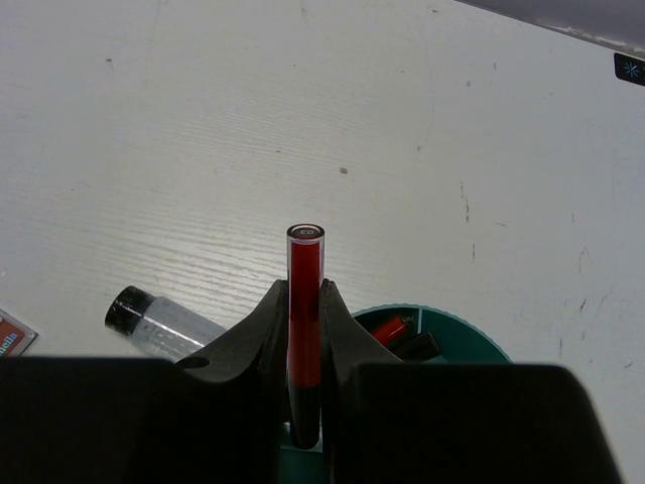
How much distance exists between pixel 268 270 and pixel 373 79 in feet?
0.654

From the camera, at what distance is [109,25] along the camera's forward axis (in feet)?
1.053

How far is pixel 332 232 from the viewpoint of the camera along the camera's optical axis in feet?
1.019

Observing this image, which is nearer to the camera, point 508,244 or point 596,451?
point 596,451

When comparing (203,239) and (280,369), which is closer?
(280,369)

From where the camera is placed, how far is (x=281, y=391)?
11.1 cm

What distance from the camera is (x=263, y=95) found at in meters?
0.331

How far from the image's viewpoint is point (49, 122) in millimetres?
292

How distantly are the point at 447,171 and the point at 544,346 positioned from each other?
0.541ft

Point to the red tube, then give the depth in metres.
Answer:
(305, 267), 0.136 metres

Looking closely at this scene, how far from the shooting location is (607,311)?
33.8cm

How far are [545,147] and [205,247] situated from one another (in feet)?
1.059

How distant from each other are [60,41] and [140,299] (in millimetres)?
227

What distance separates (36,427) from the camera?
0.101 ft

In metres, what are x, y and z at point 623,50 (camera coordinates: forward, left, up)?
(0.429, -0.330, 0.216)

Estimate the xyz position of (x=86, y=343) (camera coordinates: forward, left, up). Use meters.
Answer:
(0.259, 0.157, -0.063)

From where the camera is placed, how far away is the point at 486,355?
220mm
